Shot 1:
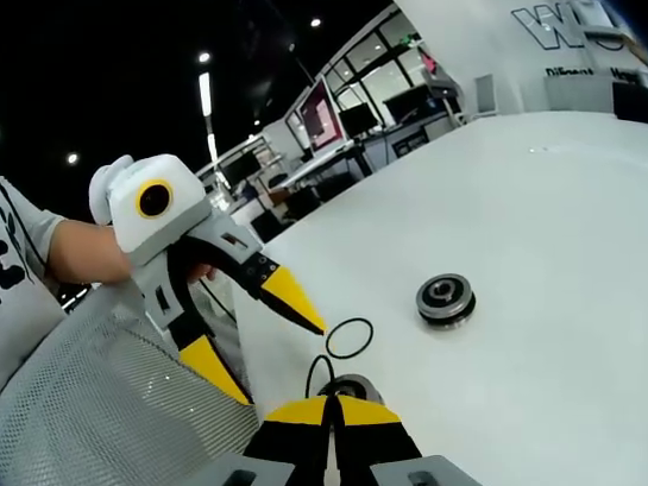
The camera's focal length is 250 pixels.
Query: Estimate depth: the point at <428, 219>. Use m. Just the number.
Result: 0.308
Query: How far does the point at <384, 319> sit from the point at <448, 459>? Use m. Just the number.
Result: 0.126
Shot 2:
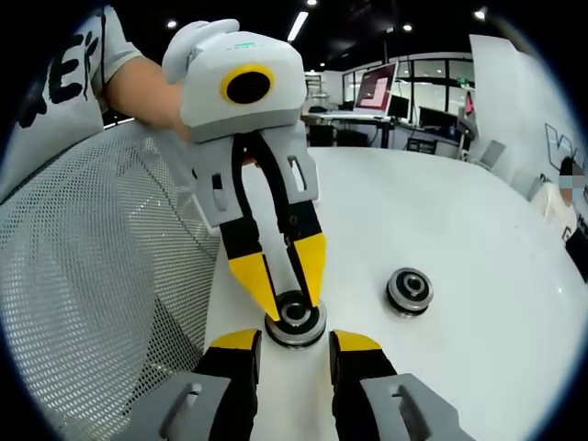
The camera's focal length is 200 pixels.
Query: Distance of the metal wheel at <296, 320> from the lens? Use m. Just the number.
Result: 0.119
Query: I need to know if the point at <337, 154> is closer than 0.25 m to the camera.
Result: No.
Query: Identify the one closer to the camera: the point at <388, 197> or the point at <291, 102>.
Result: point at <291, 102>
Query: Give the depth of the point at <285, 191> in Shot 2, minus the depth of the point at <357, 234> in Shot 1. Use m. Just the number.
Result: -0.258
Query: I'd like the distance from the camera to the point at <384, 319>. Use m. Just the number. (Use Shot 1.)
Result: 0.196
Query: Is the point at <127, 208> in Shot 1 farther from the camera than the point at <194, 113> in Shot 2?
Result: Yes.
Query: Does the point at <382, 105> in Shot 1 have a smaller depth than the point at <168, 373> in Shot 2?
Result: No.
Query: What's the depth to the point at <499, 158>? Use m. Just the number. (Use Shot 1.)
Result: 0.376
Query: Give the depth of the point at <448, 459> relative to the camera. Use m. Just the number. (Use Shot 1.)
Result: 0.078
